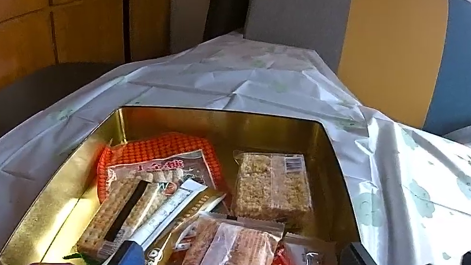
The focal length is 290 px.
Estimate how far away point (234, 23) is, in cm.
109.7
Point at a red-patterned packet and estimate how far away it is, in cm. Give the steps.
Location: (173, 151)
Edge pixels: (96, 169), (219, 161)
Apparent span = √((219 − 96)² + (169 − 161)²) = 123 px
Real span ≈ 14.7 cm
Depth = focal length × real span ÷ apparent span = 290 × 14.7 ÷ 123 = 34.7 cm
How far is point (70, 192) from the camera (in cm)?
26.8
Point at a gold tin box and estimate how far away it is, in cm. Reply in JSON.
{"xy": [66, 205], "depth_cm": 26.0}
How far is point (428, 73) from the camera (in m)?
0.85
